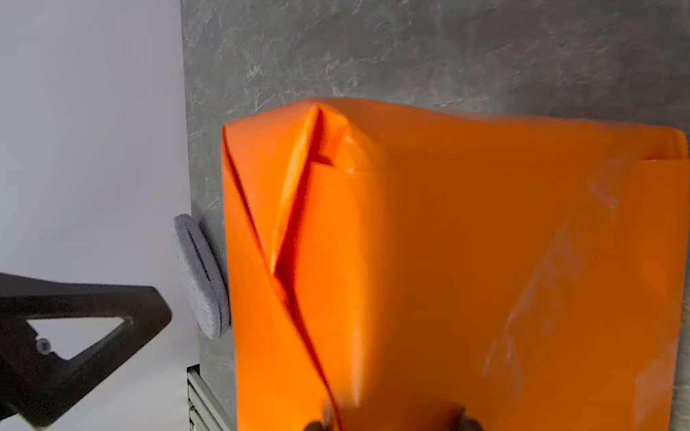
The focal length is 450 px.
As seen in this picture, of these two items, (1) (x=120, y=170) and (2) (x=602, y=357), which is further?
(1) (x=120, y=170)

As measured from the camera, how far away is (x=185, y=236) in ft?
1.85

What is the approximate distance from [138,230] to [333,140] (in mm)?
601

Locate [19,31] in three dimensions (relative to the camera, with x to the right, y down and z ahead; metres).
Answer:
(-0.356, -0.192, 0.531)

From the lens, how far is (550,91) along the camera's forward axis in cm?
18.1

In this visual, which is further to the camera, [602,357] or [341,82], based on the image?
[341,82]

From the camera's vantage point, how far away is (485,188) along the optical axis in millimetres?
87

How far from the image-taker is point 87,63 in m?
0.56

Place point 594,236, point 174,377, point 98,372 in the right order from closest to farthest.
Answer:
1. point 594,236
2. point 98,372
3. point 174,377

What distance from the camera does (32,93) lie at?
546mm

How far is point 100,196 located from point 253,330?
54.2 cm

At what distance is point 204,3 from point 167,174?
21.7 cm

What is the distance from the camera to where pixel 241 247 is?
0.415 ft

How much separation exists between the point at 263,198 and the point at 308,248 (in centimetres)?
2.1

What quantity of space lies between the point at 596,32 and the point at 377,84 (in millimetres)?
136

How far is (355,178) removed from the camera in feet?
0.24

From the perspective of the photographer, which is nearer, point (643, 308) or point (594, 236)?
point (594, 236)

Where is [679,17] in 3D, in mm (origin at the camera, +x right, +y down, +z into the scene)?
(113, -63, 138)

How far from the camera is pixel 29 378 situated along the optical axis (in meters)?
0.19

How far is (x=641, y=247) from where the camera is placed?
4.92 inches

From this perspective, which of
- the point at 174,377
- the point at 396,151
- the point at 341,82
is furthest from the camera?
the point at 174,377

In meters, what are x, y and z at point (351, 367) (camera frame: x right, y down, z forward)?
(0.002, 0.025, 0.081)

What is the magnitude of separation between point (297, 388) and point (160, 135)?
0.57 metres
